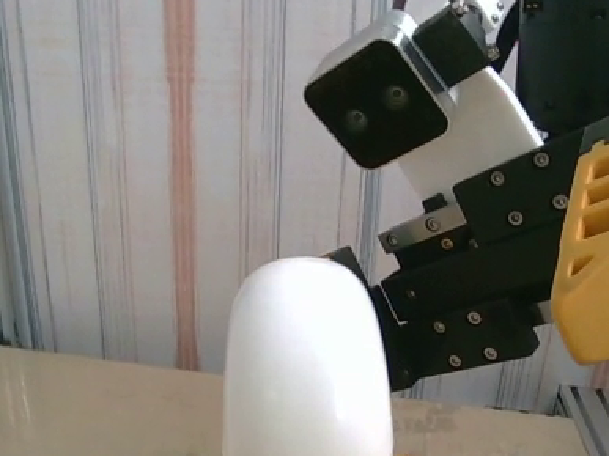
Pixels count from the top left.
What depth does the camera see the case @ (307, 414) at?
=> 2.6 inches
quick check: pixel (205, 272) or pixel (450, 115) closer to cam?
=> pixel (450, 115)
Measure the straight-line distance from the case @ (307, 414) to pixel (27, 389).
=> 28.2 inches
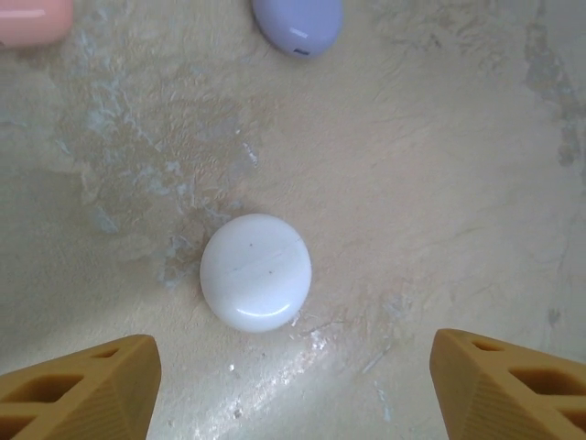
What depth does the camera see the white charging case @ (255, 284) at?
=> 5.7 inches
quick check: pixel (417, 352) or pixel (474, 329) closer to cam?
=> pixel (417, 352)
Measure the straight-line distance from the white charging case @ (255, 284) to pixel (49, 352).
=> 3.0 inches
